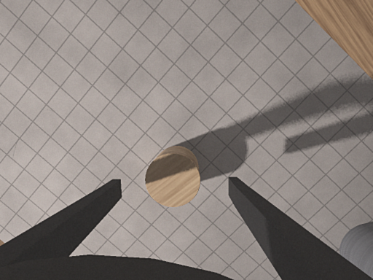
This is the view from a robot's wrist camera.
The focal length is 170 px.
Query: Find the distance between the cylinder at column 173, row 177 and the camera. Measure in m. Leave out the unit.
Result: 0.142
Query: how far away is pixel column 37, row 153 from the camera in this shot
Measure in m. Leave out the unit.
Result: 0.188
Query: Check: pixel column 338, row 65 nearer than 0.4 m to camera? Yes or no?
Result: Yes
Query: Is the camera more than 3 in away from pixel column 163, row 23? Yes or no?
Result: Yes
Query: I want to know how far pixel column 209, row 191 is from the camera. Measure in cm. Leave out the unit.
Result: 18.7
